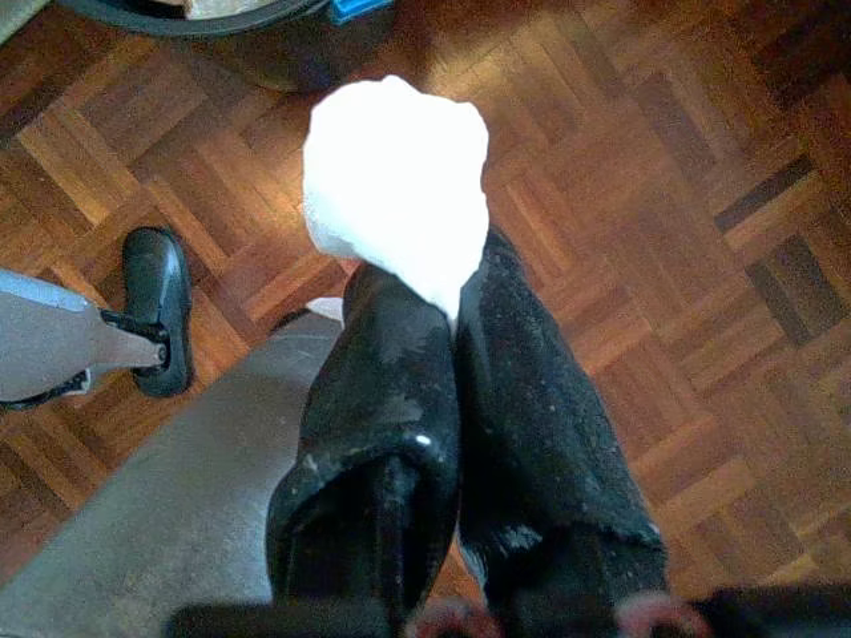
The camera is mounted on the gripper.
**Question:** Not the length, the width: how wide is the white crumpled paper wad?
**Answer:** 2.6 cm

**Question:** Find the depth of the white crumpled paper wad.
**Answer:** 6.6 cm

